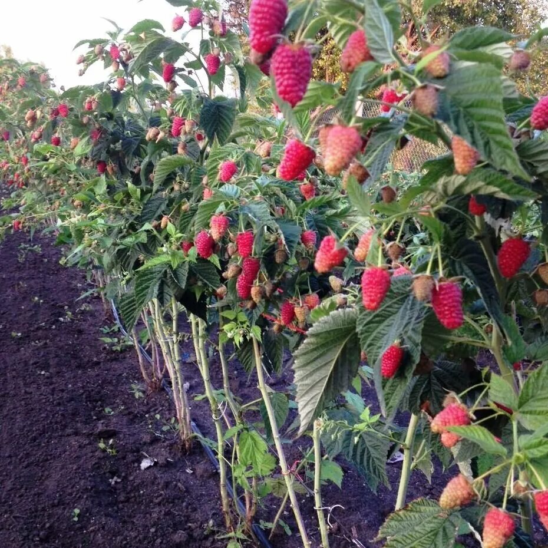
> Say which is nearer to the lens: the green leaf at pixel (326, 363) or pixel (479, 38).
Pixel (479, 38)
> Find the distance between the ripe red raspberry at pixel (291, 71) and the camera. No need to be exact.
0.45m
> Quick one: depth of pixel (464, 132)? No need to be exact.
0.45m
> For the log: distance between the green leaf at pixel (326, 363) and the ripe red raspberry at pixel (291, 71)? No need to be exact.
0.22m
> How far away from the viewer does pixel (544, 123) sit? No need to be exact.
0.49m
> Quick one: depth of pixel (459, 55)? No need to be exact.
0.47m
